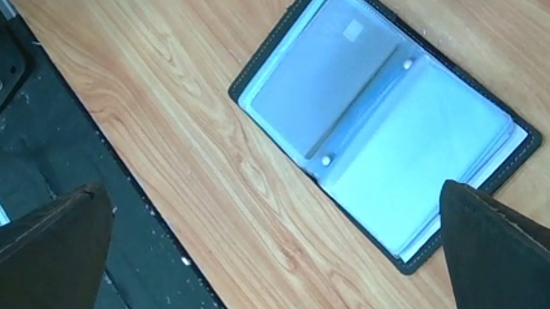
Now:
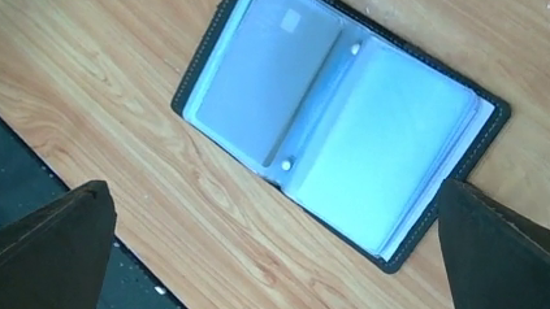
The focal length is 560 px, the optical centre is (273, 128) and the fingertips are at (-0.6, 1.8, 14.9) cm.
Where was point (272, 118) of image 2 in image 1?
[320, 116]
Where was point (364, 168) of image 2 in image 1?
[398, 172]
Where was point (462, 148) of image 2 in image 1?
[491, 168]
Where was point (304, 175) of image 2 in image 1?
[341, 172]
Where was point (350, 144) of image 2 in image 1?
[389, 149]
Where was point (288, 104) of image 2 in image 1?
[337, 106]
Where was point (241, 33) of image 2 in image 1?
[305, 35]
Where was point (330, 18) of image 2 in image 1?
[390, 34]
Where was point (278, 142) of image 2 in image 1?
[323, 138]
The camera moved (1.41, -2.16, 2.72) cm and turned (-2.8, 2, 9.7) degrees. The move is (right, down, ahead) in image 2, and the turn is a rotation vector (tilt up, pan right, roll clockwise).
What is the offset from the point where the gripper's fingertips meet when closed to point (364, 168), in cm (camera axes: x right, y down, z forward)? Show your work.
Match in image 1: (398, 172)
Lens distortion: small
Without the rotation = (398, 172) rotated by (2.8, -2, -9.7) degrees = (381, 125)
Parallax in y = 125 - 168 = -43 px
Pixels from centre = 125 - 128 = -3 px
Depth = (focal length * move down - pixels from centre * move ahead) / parallax = (560 * (-2.16) - (-3) * 2.72) / (-43) = (-1209.6 - (-8.16)) / (-43) = -1201.44 / (-43) = 27.9 cm
Right of the camera = (x - centre x) * depth / focal length = (364 - 273) * 27.9 / 560 = 4.5 cm
Down from the camera = (y - centre y) * depth / focal length = (168 - 128) * 27.9 / 560 = 2.0 cm
Offset = (right, down, depth) - fingertips = (4.5, 2.0, 27.9) - (-0.6, 1.8, 14.9) = (5.1, 0.2, 13.0) cm
Would the fingertips close on that exact spot? no
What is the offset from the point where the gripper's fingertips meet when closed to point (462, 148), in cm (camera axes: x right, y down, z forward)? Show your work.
Match in image 1: (491, 168)
Lens distortion: small
Without the rotation = (491, 168) rotated by (2.8, -2, -9.7) degrees = (470, 105)
Parallax in y = 105 - 148 = -43 px
Pixels from centre = 105 - 128 = -23 px
Depth = (focal length * move down - pixels from centre * move ahead) / parallax = (560 * (-2.16) - (-23) * 2.72) / (-43) = (-1209.6 - (-62.56)) / (-43) = -1147.04 / (-43) = 26.7 cm
Right of the camera = (x - centre x) * depth / focal length = (462 - 273) * 26.7 / 560 = 9.0 cm
Down from the camera = (y - centre y) * depth / focal length = (148 - 128) * 26.7 / 560 = 1.0 cm
Offset = (right, down, depth) - fingertips = (9.0, 1.0, 26.7) - (-0.6, 1.8, 14.9) = (9.6, -0.8, 11.8) cm
Would the fingertips close on that exact spot? no
